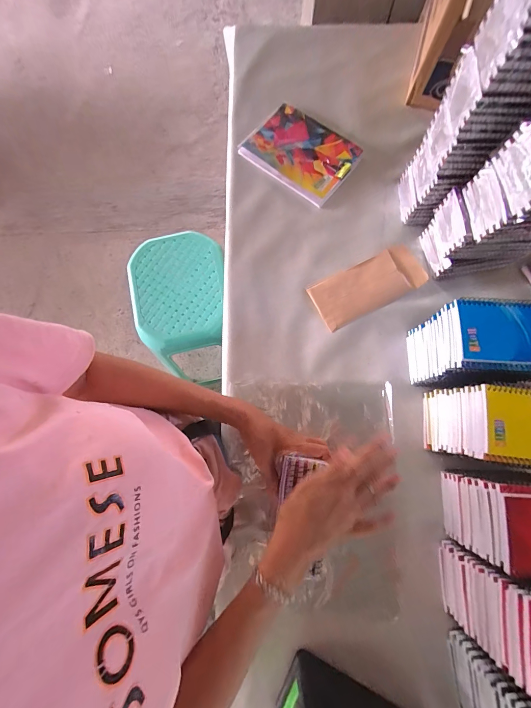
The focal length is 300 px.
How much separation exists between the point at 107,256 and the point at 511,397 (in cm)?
148.5

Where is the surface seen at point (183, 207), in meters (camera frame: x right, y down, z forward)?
(-0.377, -0.676, 1.385)

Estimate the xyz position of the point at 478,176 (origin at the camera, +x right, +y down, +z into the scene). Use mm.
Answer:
(285, -237, 401)

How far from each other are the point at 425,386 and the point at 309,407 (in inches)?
7.45

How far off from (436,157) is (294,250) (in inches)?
9.52

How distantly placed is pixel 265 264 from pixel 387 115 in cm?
39.0

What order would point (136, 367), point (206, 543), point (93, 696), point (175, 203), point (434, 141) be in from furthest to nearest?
point (175, 203)
point (434, 141)
point (136, 367)
point (206, 543)
point (93, 696)

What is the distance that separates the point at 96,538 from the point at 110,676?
7.3 centimetres

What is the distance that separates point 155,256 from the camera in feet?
2.64

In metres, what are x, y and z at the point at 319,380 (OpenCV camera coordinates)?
(0.090, 0.044, 0.501)

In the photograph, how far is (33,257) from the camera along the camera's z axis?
139.1 centimetres

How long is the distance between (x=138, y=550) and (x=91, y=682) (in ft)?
0.21

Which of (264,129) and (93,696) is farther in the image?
(264,129)

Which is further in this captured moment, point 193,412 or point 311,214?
point 311,214

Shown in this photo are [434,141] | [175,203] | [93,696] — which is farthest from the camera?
[175,203]

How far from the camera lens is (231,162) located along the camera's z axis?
572 millimetres

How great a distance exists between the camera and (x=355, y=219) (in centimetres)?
54.7

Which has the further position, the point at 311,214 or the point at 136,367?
the point at 311,214

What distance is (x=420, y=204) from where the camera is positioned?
49.2cm

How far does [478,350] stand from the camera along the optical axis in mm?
370

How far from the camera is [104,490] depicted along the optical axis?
20.2 cm

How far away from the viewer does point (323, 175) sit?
1.815 feet

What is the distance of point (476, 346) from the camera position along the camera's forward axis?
0.37 m
